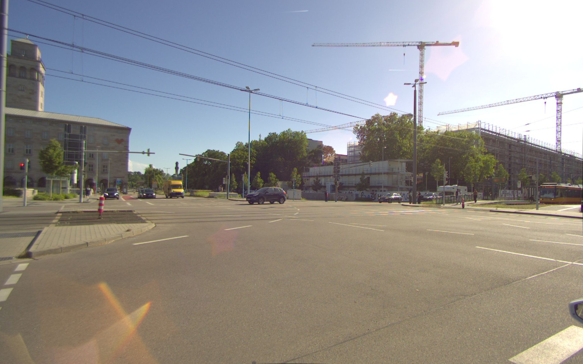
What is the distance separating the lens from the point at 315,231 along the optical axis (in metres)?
9.06

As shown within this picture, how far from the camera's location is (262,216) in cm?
1340

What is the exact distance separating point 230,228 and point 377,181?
6158 cm

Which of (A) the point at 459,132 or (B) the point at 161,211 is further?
(A) the point at 459,132

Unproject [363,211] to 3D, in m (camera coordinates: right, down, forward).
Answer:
(4.12, 1.56, 17.68)

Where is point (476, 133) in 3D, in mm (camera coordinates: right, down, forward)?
(47695, -12697, 78176)

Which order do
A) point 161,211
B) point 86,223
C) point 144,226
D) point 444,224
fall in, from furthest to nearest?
point 161,211 > point 444,224 > point 86,223 > point 144,226

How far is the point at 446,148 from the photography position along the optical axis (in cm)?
7752

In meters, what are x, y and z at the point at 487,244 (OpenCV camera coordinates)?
(5.19, 1.54, 8.00)

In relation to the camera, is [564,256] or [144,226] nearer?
[564,256]

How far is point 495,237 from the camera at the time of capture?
9.06 meters

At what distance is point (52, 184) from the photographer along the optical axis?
49.7 metres

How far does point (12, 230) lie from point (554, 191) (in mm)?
60656

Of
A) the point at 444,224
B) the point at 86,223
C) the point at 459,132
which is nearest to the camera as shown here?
the point at 86,223

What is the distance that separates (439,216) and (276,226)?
33.2ft

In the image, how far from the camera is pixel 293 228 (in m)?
9.68

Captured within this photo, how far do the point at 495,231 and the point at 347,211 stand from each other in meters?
7.98

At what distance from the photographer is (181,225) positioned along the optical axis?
9447mm

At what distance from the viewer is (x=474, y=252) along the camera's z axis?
695 cm

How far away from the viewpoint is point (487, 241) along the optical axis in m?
8.63

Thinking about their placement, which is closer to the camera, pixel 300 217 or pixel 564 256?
pixel 564 256

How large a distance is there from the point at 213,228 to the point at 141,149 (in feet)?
102

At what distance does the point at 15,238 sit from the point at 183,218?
206 inches
